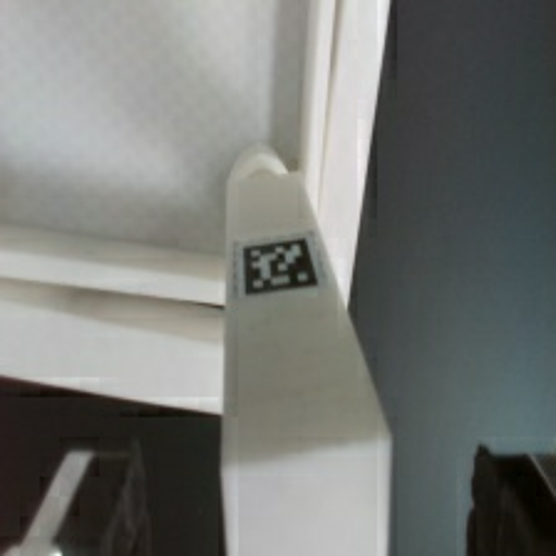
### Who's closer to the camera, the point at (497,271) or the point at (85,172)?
the point at (85,172)

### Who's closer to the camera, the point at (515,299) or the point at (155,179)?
the point at (155,179)

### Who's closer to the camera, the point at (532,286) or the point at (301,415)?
the point at (301,415)

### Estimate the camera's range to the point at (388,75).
20.6cm

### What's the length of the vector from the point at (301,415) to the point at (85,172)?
15.7cm

